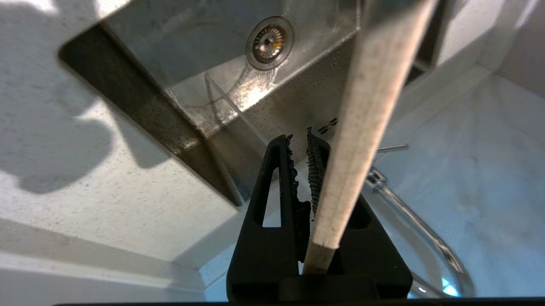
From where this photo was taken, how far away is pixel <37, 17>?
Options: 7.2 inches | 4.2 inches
7.2 inches
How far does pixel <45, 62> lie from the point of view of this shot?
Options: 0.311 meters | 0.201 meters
0.201 meters
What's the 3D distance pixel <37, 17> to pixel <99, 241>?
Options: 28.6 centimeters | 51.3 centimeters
28.6 centimeters
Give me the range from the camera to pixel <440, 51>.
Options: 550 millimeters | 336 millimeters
550 millimeters
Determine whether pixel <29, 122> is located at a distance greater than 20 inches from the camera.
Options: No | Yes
No
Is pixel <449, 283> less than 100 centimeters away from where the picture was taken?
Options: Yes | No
Yes
